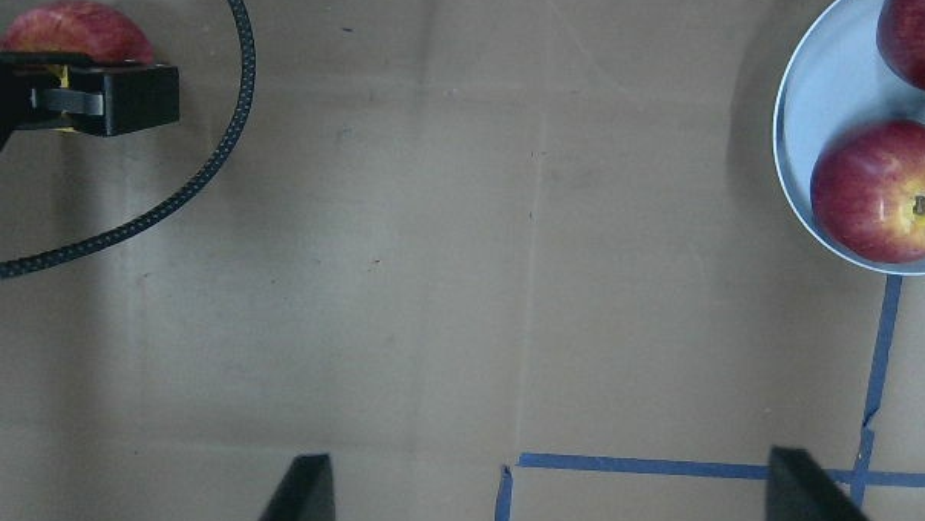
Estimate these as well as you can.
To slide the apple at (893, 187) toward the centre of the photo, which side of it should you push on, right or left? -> right
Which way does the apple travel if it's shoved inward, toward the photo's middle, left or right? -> left
